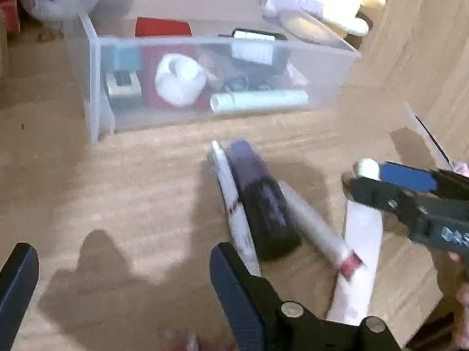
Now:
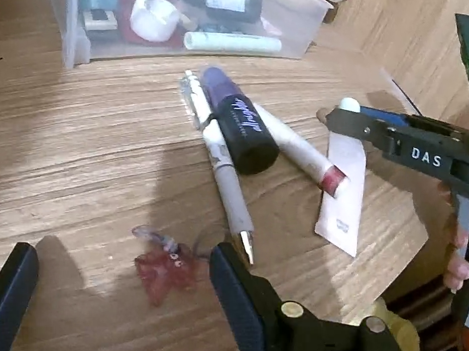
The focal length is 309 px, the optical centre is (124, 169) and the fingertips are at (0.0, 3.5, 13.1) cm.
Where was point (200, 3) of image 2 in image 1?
[225, 53]
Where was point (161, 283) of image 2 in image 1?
out of view
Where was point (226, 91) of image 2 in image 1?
[253, 171]
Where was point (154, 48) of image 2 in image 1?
[180, 113]
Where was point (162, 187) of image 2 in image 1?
[187, 279]
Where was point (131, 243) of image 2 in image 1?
[156, 342]
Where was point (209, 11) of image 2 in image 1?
[235, 62]
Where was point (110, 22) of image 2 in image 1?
[135, 88]
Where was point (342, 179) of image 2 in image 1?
[359, 266]
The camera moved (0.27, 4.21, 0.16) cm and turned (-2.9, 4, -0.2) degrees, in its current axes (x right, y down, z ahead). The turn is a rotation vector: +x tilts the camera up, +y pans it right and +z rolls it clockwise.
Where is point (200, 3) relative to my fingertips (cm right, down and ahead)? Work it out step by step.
In image 1: (225, 53)
Lens distortion: too large to triangulate
Estimated depth ≈ 20.1 cm
Right of the camera ≈ 5.6 cm
Down from the camera ≈ -12.3 cm
Offset = (right, down, depth) - fingertips = (5.6, -12.3, 20.1) - (0.0, 3.5, 13.1) = (5.6, -15.8, 7.0) cm
Between the fingers? no
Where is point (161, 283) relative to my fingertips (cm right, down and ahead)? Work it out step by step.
In image 1: out of view, so can't triangulate
Estimated depth ≈ 12.5 cm
Right of the camera ≈ 1.6 cm
Down from the camera ≈ 4.9 cm
Offset = (right, down, depth) - fingertips = (1.6, 4.9, 12.5) - (0.0, 3.5, 13.1) = (1.6, 1.4, -0.6) cm
Between the fingers? maybe
